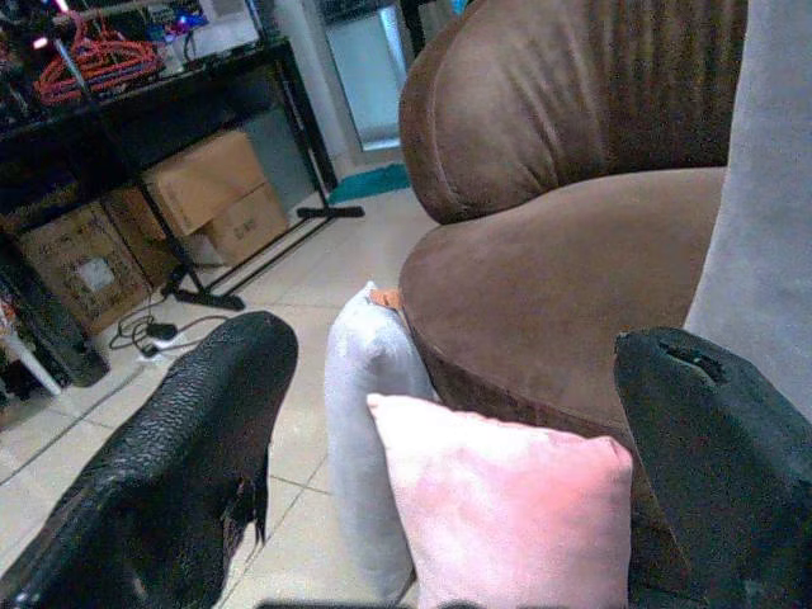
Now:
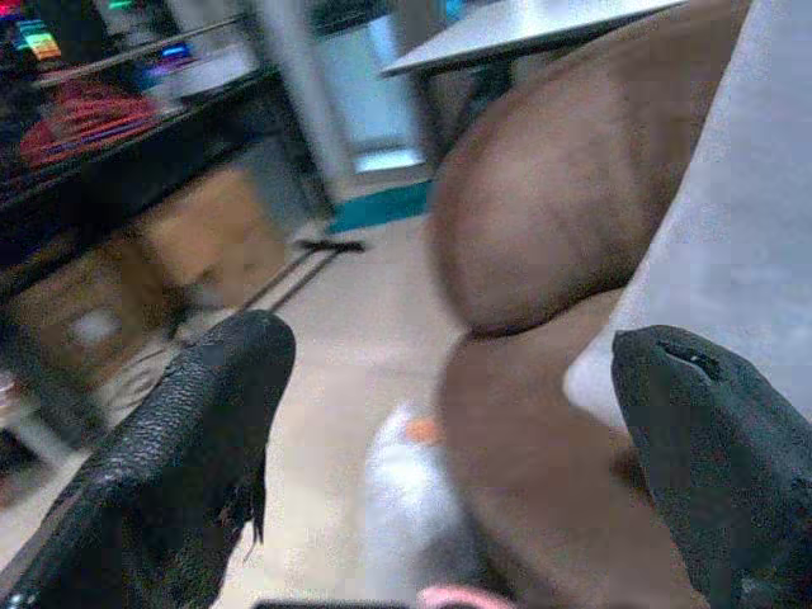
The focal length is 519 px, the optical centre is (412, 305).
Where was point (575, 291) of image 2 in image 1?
[540, 179]
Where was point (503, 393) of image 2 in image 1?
[461, 251]
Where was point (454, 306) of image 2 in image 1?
[424, 187]
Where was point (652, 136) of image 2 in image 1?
[611, 23]
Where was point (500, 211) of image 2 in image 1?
[466, 90]
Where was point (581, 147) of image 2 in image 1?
[545, 36]
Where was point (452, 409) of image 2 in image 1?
[415, 271]
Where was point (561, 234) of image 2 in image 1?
[525, 119]
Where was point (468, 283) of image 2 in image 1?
[436, 160]
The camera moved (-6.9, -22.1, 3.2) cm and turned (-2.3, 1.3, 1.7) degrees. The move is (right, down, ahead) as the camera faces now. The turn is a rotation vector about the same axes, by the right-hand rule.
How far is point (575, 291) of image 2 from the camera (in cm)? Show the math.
In image 1: (540, 179)
Lens distortion: small
With the camera's turn undone = (540, 179) rotated by (2.3, -1.3, -1.7) degrees = (525, 154)
Parallax in y = 154 - 291 = -137 px
Pixels from centre = 154 - 305 = -151 px
Depth = (focal length * move down - pixels from centre * move ahead) / parallax = (519 * (-22.1) - (-151) * 3.2) / (-137) = (-11469.9 - (-483.2)) / (-137) = -10986.7 / (-137) = 80.2 cm
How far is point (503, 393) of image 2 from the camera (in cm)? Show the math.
In image 1: (461, 251)
Lens distortion: small
With the camera's turn undone = (461, 251) rotated by (2.3, -1.3, -1.7) degrees = (447, 229)
Parallax in y = 229 - 393 = -164 px
Pixels from centre = 229 - 305 = -76 px
Depth = (focal length * move down - pixels from centre * move ahead) / parallax = (519 * (-22.1) - (-76) * 3.2) / (-164) = (-11469.9 - (-243.2)) / (-164) = -11226.7 / (-164) = 68.5 cm
